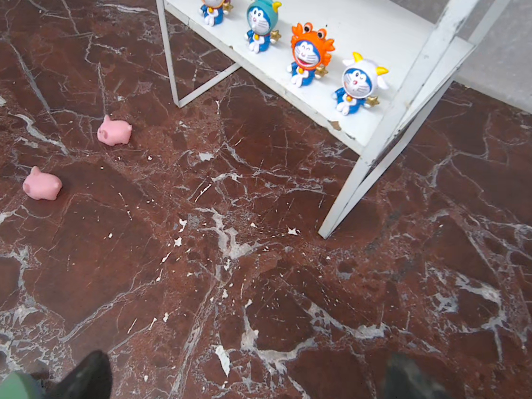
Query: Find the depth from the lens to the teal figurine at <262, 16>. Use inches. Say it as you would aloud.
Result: twelve inches
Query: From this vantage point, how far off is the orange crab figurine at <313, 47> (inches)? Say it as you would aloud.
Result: eleven inches
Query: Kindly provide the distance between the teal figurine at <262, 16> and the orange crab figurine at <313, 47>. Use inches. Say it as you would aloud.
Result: two inches
